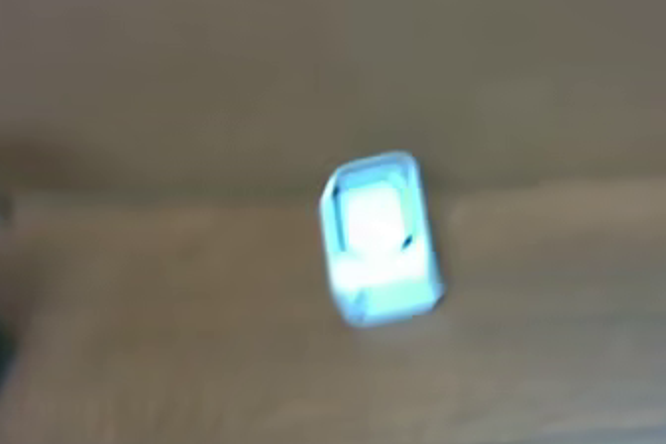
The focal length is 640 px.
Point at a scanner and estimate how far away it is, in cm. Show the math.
Pixel: (379, 234)
Edges: (361, 160), (392, 319)
Apparent size = √((392 - 361)² + (319 - 160)²) = 162 px
Real size ≈ 15.1 cm
Distance from the camera = focal length · real size / apparent size = 640 · 15.1 / 162 = 59.7 cm
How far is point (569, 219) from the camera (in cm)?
61.4
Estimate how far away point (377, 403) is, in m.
0.562
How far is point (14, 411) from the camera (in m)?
0.679
